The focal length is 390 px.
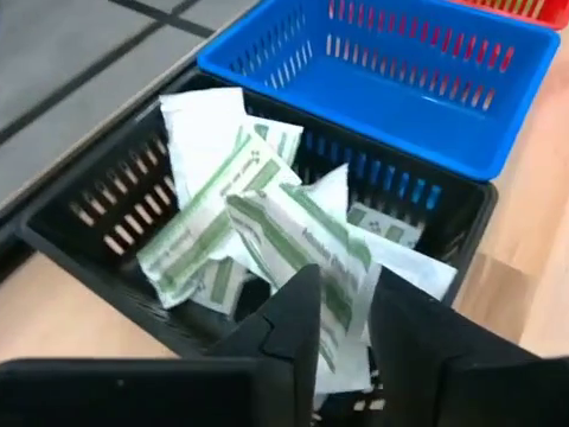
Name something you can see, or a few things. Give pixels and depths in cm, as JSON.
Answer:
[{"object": "black bin", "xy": [95, 225], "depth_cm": 17.8}]

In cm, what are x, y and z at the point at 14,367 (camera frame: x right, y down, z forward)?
(-2.4, 1.4, 3.6)

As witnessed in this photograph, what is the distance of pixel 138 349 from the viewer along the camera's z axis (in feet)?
0.579

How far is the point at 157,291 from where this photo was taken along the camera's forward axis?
185 mm

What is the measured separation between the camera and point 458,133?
0.745ft

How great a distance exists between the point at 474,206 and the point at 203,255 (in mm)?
119

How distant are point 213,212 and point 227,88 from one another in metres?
0.060

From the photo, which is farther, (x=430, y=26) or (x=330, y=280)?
(x=430, y=26)

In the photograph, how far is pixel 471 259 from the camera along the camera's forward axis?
12.9 cm

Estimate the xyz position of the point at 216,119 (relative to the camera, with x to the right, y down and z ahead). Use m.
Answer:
(-0.031, -0.044, 0.182)

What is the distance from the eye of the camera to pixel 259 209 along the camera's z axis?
0.484 ft

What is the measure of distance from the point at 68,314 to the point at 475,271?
198 mm

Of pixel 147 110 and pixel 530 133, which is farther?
pixel 530 133

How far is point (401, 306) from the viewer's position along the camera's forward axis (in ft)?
0.250

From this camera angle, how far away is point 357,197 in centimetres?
18.6

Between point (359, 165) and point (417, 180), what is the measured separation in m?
0.027

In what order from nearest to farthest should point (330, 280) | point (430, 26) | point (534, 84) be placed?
point (330, 280)
point (534, 84)
point (430, 26)

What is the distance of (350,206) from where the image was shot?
0.625ft
